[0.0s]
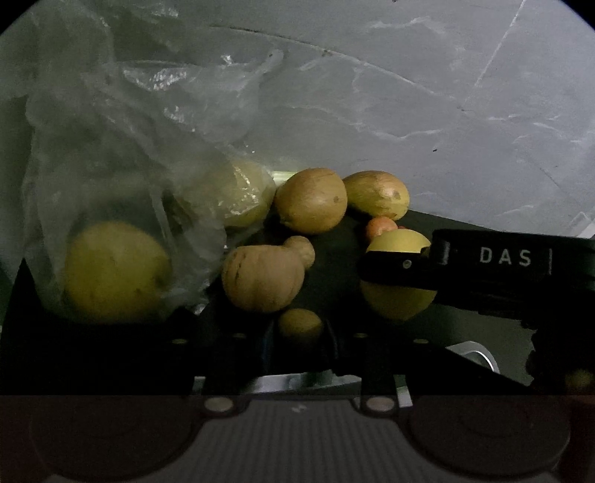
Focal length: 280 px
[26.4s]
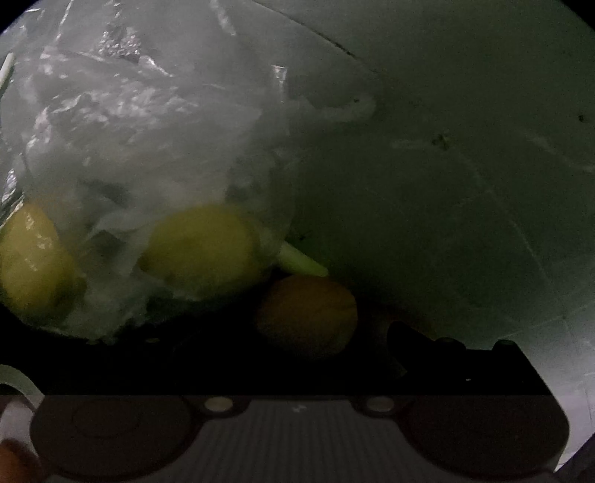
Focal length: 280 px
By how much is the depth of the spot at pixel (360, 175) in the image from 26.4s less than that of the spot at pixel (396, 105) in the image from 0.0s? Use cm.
10.9 cm
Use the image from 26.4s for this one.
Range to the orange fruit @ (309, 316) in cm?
14.7 cm
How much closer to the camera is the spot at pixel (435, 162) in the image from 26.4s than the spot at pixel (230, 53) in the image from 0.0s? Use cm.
6.1 cm
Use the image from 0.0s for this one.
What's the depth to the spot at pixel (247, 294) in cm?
14.3 cm
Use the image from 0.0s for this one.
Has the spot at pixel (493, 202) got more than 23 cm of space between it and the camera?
yes
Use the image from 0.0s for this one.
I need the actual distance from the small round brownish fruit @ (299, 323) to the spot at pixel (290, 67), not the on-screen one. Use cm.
21.5 cm
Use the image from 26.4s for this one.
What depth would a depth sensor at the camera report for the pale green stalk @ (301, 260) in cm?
19.1 cm
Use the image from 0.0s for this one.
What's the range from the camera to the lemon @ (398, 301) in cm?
15.8 cm
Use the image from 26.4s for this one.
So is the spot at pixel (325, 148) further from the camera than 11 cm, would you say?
yes
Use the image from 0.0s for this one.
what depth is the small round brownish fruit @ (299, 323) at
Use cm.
14.1 cm
